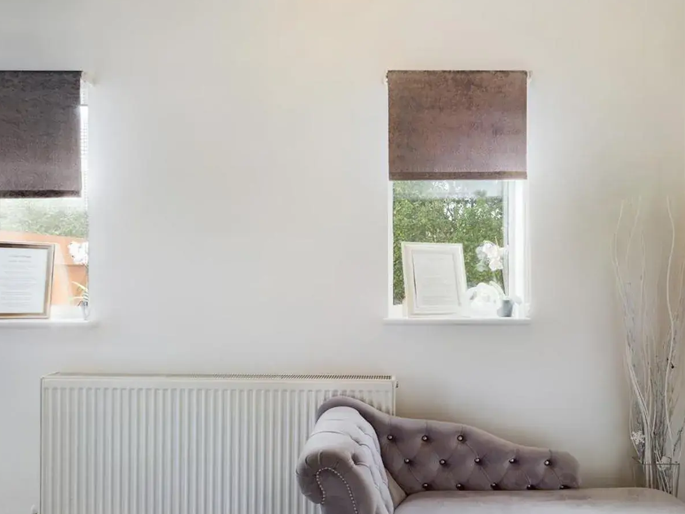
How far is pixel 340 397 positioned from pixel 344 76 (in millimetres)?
1356

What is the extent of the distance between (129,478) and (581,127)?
2405 millimetres

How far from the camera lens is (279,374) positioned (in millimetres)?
2499

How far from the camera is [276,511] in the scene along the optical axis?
2366 mm

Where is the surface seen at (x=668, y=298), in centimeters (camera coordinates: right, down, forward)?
(135, 17, 226)

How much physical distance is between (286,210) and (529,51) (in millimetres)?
1250

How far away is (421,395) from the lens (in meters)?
2.46

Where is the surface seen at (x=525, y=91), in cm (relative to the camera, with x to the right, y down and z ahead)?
(78, -70, 241)

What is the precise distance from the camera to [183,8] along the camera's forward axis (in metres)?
2.61

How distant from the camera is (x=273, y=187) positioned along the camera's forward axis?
254 cm

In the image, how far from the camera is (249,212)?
2.55 meters

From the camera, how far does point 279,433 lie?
2.37 meters

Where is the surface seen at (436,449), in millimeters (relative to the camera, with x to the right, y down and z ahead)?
(382, 776, 2260)

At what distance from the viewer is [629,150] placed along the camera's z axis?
2.39 meters

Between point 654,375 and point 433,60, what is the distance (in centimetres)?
163

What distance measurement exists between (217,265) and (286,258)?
0.30 meters

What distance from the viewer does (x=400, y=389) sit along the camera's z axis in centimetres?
246

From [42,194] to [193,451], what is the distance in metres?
1.26
